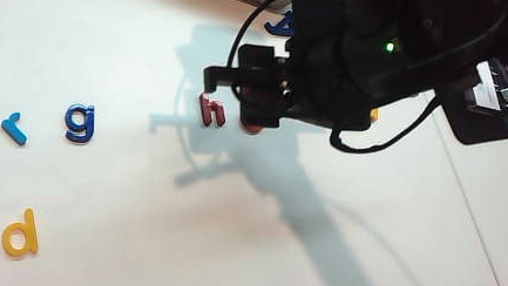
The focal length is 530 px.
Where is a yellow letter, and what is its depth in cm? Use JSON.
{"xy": [21, 233], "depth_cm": 38.4}
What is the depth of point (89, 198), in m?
0.414
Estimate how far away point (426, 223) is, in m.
0.539
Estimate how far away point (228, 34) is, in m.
0.539
